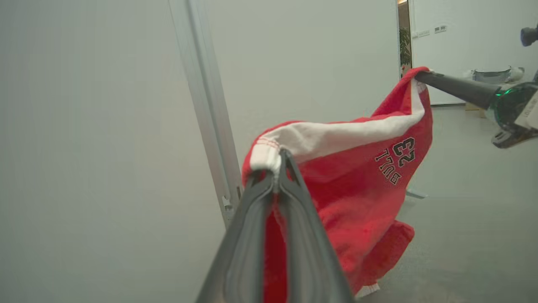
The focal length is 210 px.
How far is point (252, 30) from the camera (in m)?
0.449
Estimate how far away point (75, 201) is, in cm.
29.6
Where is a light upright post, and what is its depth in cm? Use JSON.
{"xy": [210, 126], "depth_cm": 42.0}
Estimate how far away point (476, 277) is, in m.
0.327
